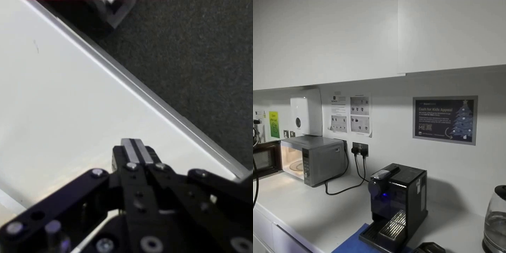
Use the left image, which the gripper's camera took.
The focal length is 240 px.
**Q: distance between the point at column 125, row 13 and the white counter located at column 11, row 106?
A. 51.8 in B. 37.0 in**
B

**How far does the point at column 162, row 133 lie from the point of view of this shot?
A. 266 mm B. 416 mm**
B

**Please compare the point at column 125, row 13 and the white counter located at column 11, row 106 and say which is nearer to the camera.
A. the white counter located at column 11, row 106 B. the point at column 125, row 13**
A

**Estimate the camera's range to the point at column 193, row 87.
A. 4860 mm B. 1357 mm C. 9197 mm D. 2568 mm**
B

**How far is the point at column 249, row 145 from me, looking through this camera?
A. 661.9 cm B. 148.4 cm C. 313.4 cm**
B

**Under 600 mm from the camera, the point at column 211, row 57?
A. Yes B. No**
B

